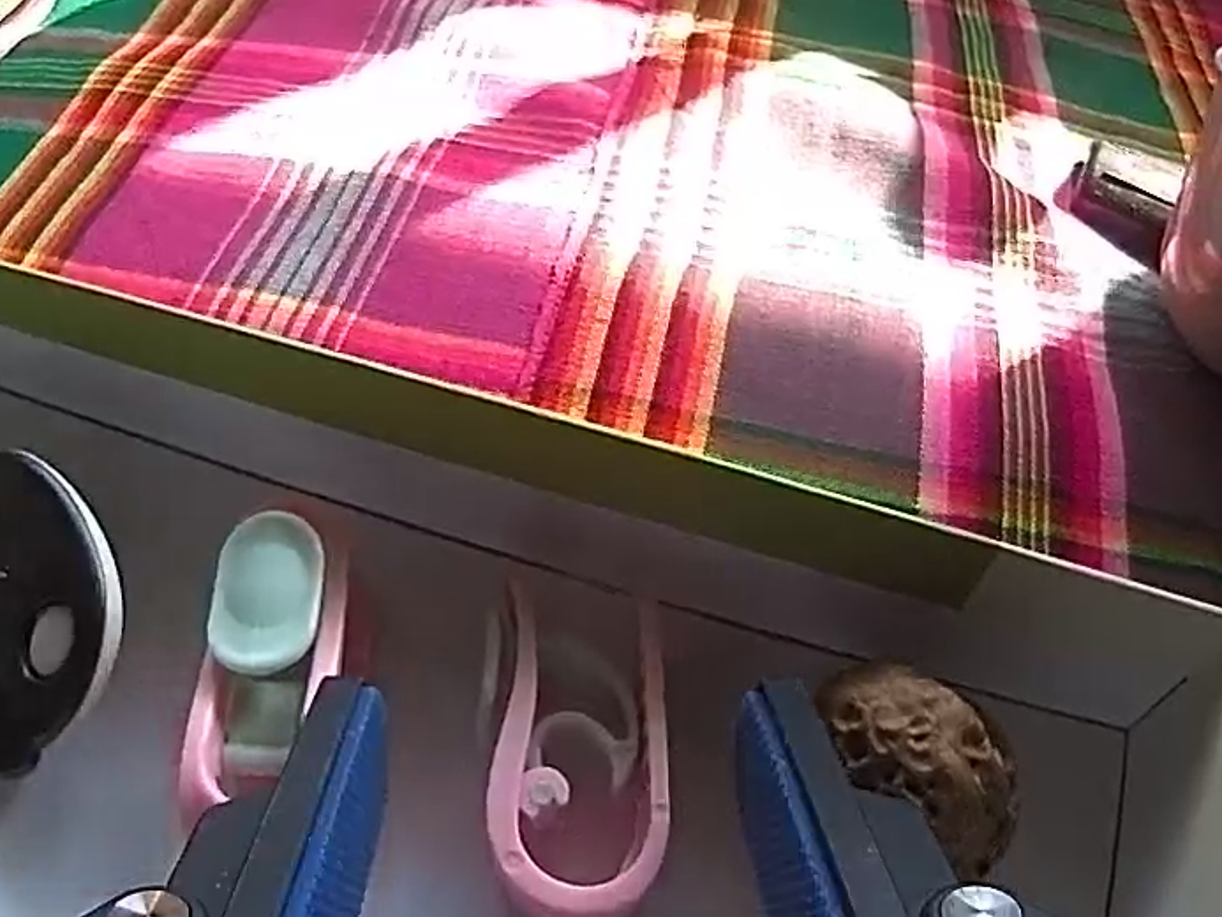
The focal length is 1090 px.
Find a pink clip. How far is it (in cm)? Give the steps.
Position in the image: (573, 833)
Edges: (491, 757), (666, 754)
Size in the image = sqrt((666 - 491)^2 + (757 - 754)^2) = 175 px
Actual size ≈ 2.1 cm
Distance = focal length * actual size / size in the image = 1090 * 2.1 / 175 = 13.1 cm
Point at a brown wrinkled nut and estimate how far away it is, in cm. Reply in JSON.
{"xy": [907, 736], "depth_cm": 11.6}
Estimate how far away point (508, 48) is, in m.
0.248
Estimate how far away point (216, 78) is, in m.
0.240
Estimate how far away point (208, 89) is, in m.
0.237
